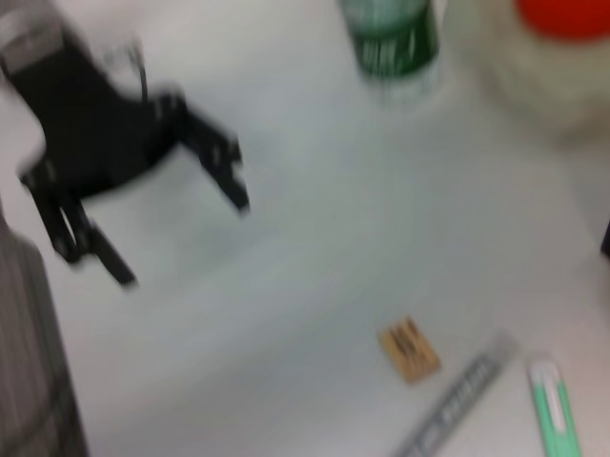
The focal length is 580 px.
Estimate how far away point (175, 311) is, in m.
0.39
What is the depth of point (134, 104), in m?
0.32
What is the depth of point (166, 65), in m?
0.53
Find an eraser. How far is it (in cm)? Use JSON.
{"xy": [410, 350], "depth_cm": 32.4}
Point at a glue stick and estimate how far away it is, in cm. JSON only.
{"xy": [457, 405], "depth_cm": 30.4}
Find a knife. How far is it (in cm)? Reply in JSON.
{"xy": [556, 414], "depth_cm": 28.9}
